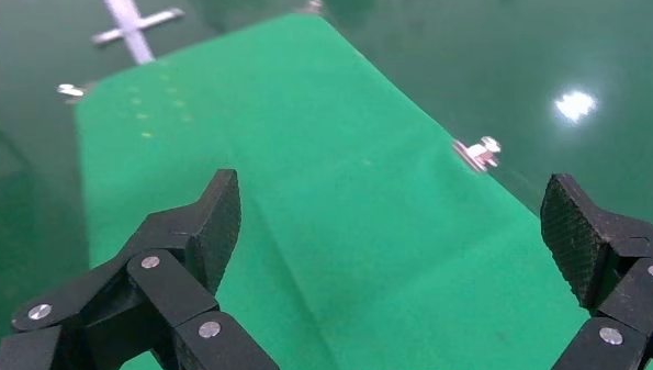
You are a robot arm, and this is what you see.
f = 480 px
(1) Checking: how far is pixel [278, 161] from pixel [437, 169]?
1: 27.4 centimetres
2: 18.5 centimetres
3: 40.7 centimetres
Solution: 1
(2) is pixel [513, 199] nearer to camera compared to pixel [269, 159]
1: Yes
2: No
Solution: 1
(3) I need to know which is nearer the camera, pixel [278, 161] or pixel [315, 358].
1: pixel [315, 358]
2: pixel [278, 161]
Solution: 1
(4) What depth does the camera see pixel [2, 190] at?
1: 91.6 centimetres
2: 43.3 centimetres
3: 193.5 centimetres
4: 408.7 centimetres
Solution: 3
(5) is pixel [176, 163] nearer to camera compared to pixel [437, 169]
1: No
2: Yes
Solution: 1
